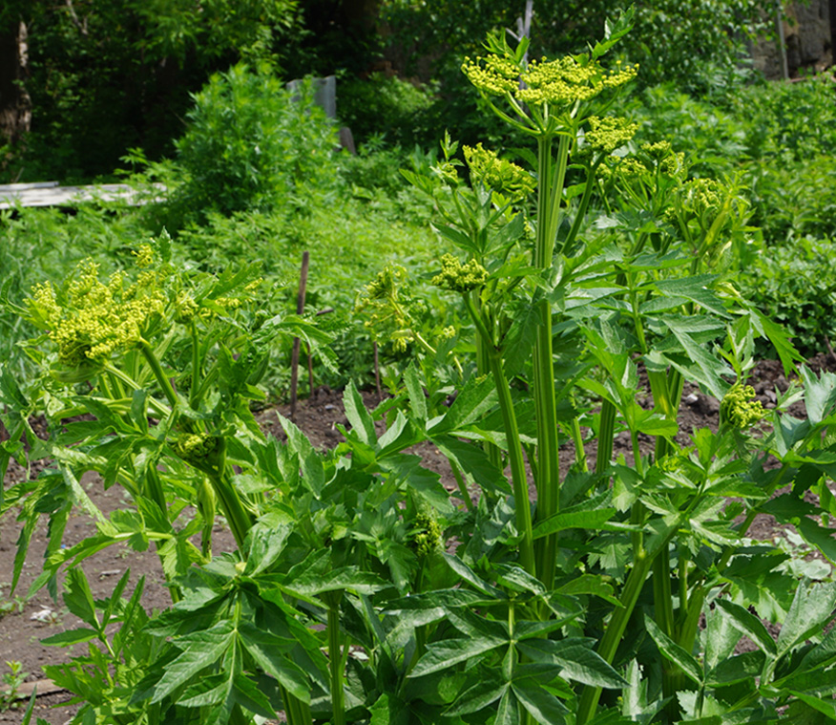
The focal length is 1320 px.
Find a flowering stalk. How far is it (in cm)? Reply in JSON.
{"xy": [512, 447], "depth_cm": 163.2}
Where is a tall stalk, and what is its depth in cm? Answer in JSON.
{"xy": [544, 352], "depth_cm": 166.2}
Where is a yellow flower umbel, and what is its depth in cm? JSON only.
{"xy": [540, 86], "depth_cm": 166.1}
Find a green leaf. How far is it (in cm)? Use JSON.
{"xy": [574, 661], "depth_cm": 156.4}
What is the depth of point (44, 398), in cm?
172.1
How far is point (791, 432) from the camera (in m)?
1.791
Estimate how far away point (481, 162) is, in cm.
182.0
